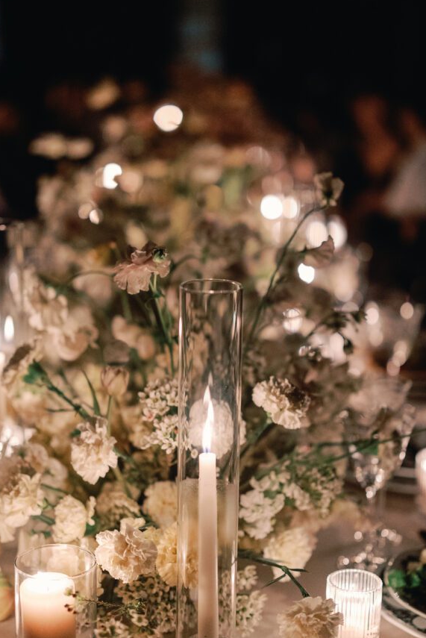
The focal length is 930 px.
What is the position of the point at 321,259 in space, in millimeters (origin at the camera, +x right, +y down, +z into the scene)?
(144, -79, 1240)

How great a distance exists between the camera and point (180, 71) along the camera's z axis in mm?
5074

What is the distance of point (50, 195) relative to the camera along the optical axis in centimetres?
223

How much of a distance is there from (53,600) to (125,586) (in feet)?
0.47

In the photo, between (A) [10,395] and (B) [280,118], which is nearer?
(A) [10,395]

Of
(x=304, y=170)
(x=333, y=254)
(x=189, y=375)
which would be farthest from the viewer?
(x=304, y=170)

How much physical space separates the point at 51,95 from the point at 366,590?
386 centimetres

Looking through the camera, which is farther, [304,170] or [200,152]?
[304,170]

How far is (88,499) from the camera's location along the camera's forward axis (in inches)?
50.9

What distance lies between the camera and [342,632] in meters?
1.14

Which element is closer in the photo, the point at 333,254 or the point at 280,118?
the point at 333,254

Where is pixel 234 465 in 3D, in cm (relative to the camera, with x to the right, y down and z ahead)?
(2, 17, 107)

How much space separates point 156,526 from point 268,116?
5053 mm

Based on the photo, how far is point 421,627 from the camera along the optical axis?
47.5 inches

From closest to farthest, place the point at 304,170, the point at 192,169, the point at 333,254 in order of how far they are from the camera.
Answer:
the point at 333,254, the point at 192,169, the point at 304,170

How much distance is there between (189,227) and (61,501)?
1.22m

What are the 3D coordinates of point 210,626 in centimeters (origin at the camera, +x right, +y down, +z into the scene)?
(0, 35, 107)

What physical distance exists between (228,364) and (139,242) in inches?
46.0

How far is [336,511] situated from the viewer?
1.36 metres

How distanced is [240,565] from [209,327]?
43 centimetres

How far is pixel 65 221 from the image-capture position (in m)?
2.32

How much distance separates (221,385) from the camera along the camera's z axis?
105 centimetres

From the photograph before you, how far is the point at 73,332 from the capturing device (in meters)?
1.28
